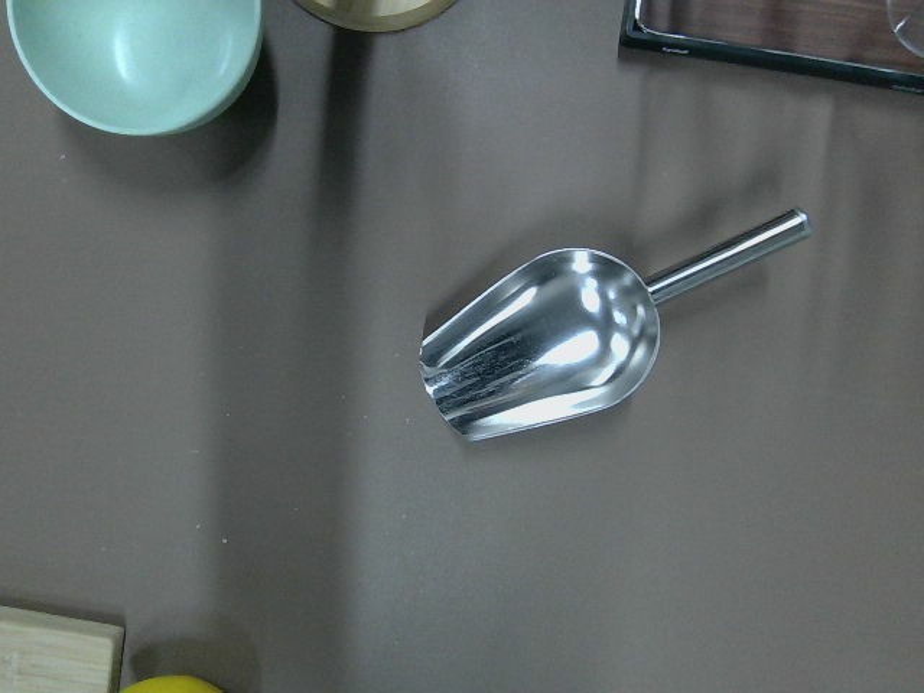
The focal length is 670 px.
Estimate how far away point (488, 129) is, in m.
0.42
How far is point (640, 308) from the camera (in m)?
0.39
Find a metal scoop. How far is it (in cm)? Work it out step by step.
Location: (556, 342)
Edges: (602, 252), (639, 386)
Apparent size = sqrt((639 - 602)^2 + (386 - 252)^2) = 139 px
Actual size ≈ 8.1 cm
Depth = focal length * actual size / apparent size = 670 * 8.1 / 139 = 39.0 cm
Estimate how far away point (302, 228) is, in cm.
42.0
